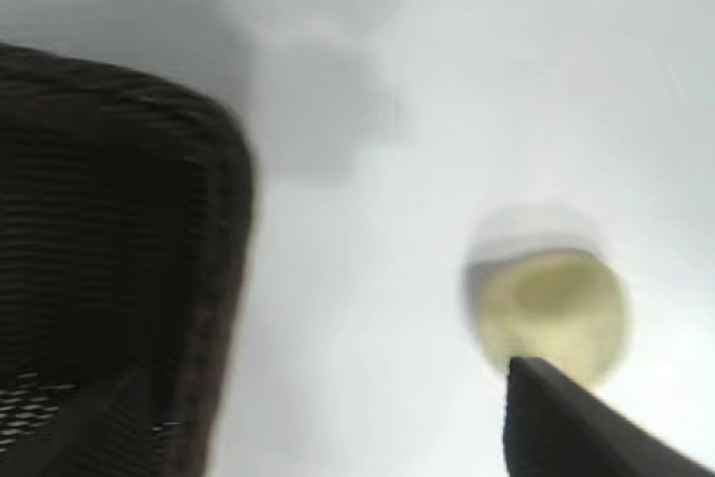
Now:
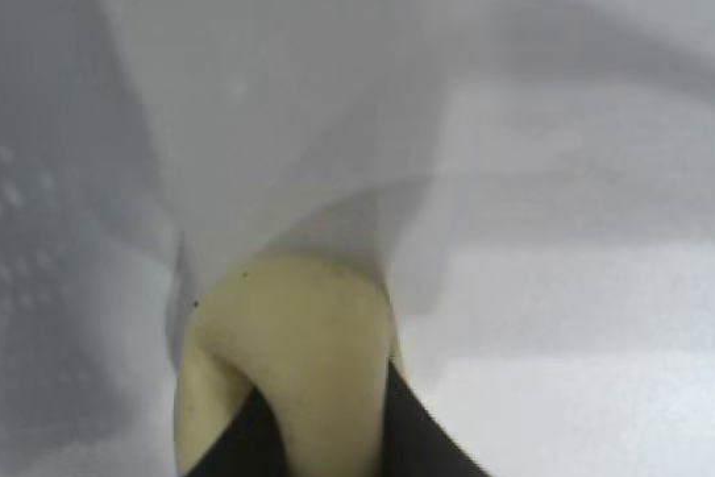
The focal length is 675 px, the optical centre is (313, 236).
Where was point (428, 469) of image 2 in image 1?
on the gripper
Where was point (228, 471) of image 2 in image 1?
on the gripper
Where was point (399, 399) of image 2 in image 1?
on the gripper
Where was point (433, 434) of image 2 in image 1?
on the gripper
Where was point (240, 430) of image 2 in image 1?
on the gripper
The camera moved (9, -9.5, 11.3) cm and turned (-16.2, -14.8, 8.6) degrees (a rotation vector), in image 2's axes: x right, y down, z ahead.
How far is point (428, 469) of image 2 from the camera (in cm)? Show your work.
Same point in image 1: it moves with the camera, so can't triangulate
Estimated depth ≈ 8.2 cm
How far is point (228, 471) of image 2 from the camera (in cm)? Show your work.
Same point in image 1: it moves with the camera, so can't triangulate
Estimated depth ≈ 8.2 cm
